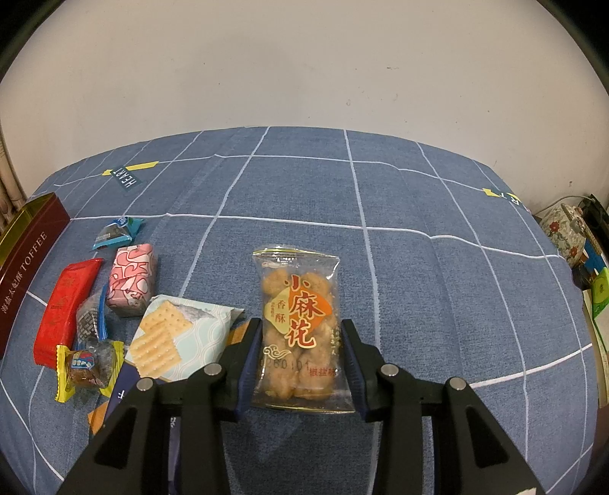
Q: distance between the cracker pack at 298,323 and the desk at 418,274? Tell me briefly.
Estimated: 0.100 meters.
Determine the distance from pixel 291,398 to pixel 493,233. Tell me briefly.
Just about 0.256 meters.
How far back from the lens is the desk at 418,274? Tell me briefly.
0.156 meters or so.
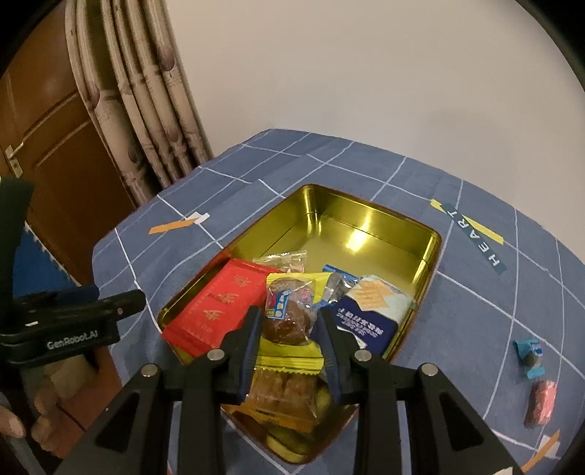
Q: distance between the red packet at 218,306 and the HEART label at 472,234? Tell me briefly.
Estimated: 0.330 meters.
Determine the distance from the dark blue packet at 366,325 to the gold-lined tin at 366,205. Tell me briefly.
Just about 0.141 meters.
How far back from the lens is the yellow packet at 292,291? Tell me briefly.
0.109 meters or so.
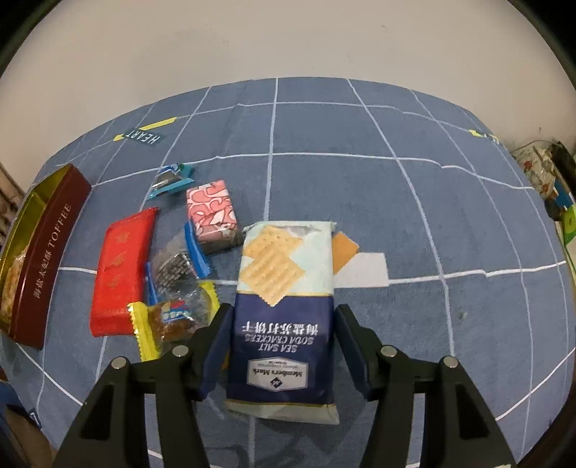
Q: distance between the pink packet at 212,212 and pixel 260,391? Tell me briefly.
Estimated: 0.110 meters.
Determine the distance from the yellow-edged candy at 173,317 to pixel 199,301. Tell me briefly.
Just about 0.023 meters.
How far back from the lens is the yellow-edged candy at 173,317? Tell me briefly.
0.106 meters or so.
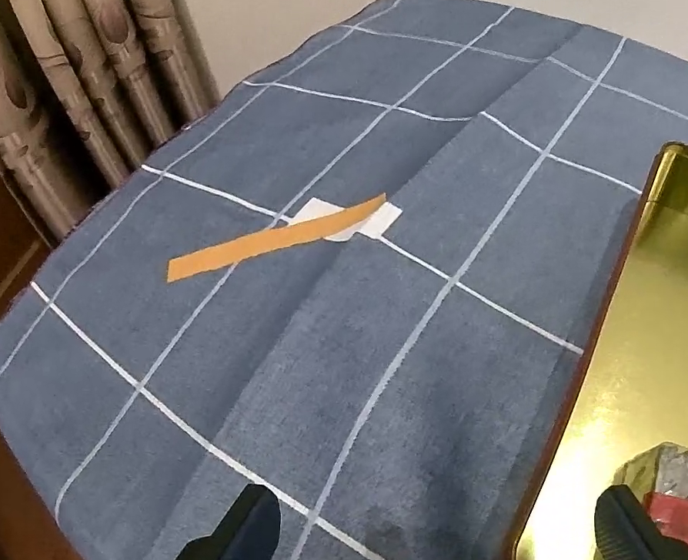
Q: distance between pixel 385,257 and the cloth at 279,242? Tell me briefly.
Estimated: 0.074 meters.
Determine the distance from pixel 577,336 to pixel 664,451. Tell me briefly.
Just about 0.080 meters.
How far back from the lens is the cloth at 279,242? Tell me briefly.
0.273 meters or so.
